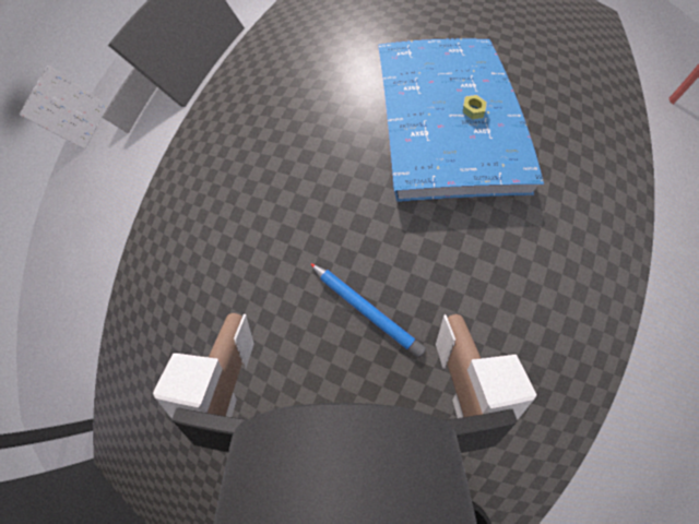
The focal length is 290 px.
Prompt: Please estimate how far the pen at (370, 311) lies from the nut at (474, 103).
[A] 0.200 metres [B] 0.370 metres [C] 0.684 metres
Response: A

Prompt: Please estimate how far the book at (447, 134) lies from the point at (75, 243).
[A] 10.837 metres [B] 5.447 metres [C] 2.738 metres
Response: C

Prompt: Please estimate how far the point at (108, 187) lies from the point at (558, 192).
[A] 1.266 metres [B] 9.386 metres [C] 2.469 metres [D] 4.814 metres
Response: C

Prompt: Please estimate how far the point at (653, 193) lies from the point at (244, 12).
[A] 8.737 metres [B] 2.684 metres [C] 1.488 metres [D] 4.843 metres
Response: B

